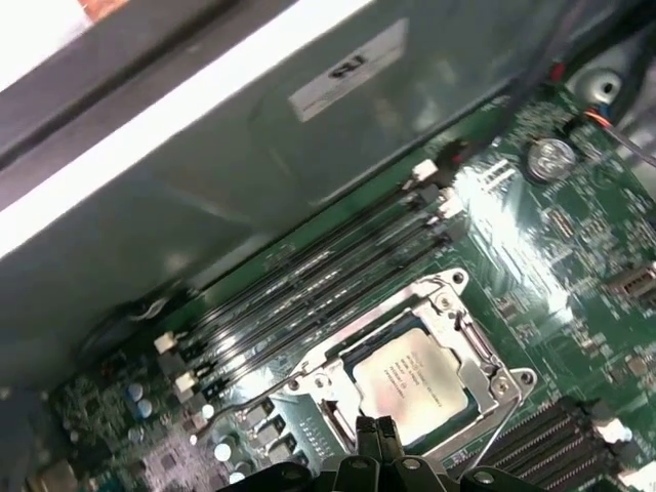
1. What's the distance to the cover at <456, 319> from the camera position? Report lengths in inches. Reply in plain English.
The depth of the cover at <456, 319> is 7.3 inches.
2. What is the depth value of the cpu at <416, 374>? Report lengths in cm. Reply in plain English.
From where the picture was taken, the cpu at <416, 374> is about 18.4 centimeters away.
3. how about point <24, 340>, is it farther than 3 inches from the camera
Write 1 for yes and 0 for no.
1
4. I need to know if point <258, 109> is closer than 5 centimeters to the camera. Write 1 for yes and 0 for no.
0
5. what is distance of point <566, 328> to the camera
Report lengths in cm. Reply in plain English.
The range from the camera to point <566, 328> is 18.7 centimeters.
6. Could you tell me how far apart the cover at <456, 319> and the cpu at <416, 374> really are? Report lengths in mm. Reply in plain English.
The real-world distance between the cover at <456, 319> and the cpu at <416, 374> is approximately 31 millimeters.
